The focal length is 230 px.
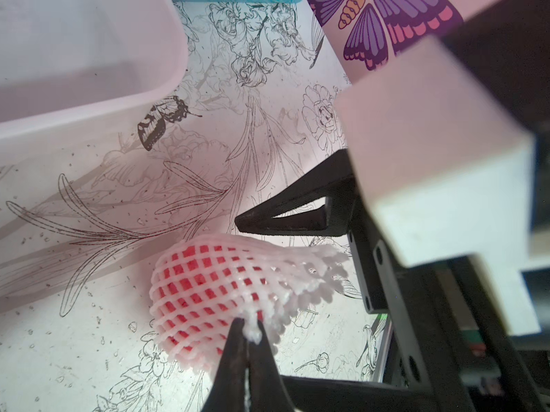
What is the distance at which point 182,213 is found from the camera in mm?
190

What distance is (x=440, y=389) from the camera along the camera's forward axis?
0.267 ft

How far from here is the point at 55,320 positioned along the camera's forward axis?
0.126 m

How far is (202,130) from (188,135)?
1.6 cm

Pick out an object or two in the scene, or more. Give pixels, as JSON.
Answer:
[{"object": "round red apple", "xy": [196, 286]}]

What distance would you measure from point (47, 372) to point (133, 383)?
0.050m

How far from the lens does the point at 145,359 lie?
154 mm

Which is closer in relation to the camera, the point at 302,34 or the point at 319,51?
the point at 302,34

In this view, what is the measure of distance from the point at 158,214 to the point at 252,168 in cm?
11.2

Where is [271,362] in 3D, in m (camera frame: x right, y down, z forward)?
(-0.001, 0.044, 0.071)

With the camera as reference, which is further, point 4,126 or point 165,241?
point 165,241

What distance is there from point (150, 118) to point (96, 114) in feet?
0.289

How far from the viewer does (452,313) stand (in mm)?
91

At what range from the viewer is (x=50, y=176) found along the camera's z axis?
135mm

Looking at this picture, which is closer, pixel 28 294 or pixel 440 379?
pixel 440 379

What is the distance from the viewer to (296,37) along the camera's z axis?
36.1cm

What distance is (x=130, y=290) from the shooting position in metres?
0.155

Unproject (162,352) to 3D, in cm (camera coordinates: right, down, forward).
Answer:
(-8.3, 10.0, 16.2)
